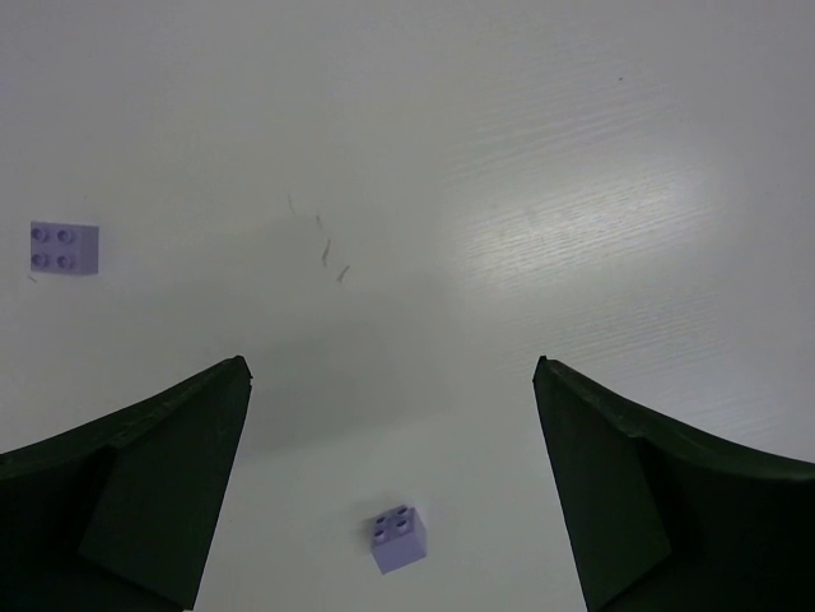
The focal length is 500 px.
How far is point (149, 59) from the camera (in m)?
0.32
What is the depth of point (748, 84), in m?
0.32
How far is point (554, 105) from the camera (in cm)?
31.8
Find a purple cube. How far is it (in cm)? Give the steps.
Location: (64, 249)
Edges: (63, 273), (65, 224)
Size in pixels = sqrt((65 - 63)^2 + (273 - 224)^2) = 49 px
True size ≈ 3.0 cm
Distance = focal length * true size / size in pixels = 500 * 3.0 / 49 = 30.6 cm
